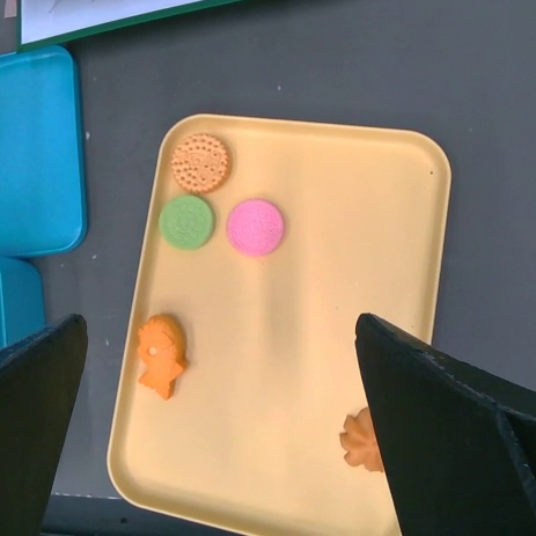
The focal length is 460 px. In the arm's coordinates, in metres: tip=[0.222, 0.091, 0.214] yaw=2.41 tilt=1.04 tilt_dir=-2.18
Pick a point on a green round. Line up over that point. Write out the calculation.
Green round: pixel (186, 217)
Where the gripper would land: (276, 330)
Gap right in the image ≈ -0.069 m
Gap up in the image ≈ 0.087 m
Image right, in the arm's axes = (cos(yaw), sin(yaw)) = (cos(2.41), sin(2.41)) = (-0.744, 0.668)
Image up, in the arm's axes = (-sin(yaw), cos(yaw)) = (-0.668, -0.744)
Move = gap right × image right + gap up × image up = -0.069 × (-0.744, 0.668) + 0.087 × (-0.668, -0.744) = (-0.007, -0.111) m
Target = tip + move = (0.222, 0.091) + (-0.007, -0.111) = (0.215, -0.020) m
Distance to move = √((-0.007)² + (-0.111)²) = 0.111 m
Lined up before the move (within 0.02 m)? 0.111 ≥ 0.02, so no
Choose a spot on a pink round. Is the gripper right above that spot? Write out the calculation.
Pink round: pixel (256, 226)
Where the gripper would land: (276, 330)
Gap right in the image ≈ -0.014 m
Gap up in the image ≈ 0.079 m
Image right, in the arm's axes = (cos(yaw), sin(yaw)) = (cos(2.41), sin(2.41)) = (-0.744, 0.668)
Image up, in the arm's axes = (-sin(yaw), cos(yaw)) = (-0.668, -0.744)
Move = gap right × image right + gap up × image up = -0.014 × (-0.744, 0.668) + 0.079 × (-0.668, -0.744) = (-0.042, -0.068) m
Target = tip + move = (0.222, 0.091) + (-0.042, -0.068) = (0.180, 0.023) m
Distance to move = √((-0.042)² + (-0.068)²) = 0.080 m
Lined up (within 0.02 m)? 0.080 ≥ 0.02, so no
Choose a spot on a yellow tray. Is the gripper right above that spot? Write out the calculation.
Yellow tray: pixel (240, 454)
Where the gripper would land: (276, 330)
Gap right in the image ≈ -0.028 m
Gap up in the image ≈ -0.093 m
Image right, in the arm's axes = (cos(yaw), sin(yaw)) = (cos(2.41), sin(2.41)) = (-0.744, 0.668)
Image up, in the arm's axes = (-sin(yaw), cos(yaw)) = (-0.668, -0.744)
Move = gap right × image right + gap up × image up = -0.028 × (-0.744, 0.668) + (-0.093) × (-0.668, -0.744) = (0.083, 0.050) m
Target = tip + move = (0.222, 0.091) + (0.083, 0.050) = (0.305, 0.141) m
Distance to move = √(0.083² + 0.050²) = 0.097 m
Lined up (within 0.02 m)? 0.097 ≥ 0.02, so no
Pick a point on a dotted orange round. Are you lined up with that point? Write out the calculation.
Dotted orange round: pixel (202, 162)
Where the gripper would land: (276, 330)
Gap right in the image ≈ -0.056 m
Gap up in the image ≈ 0.130 m
Image right, in the arm's axes = (cos(yaw), sin(yaw)) = (cos(2.41), sin(2.41)) = (-0.744, 0.668)
Image up, in the arm's axes = (-sin(yaw), cos(yaw)) = (-0.668, -0.744)
Move = gap right × image right + gap up × image up = -0.056 × (-0.744, 0.668) + 0.130 × (-0.668, -0.744) = (-0.045, -0.134) m
Target = tip + move = (0.222, 0.091) + (-0.045, -0.134) = (0.177, -0.043) m
Distance to move = √((-0.045)² + (-0.134)²) = 0.141 m
Lined up (within 0.02 m)? 0.141 ≥ 0.02, so no
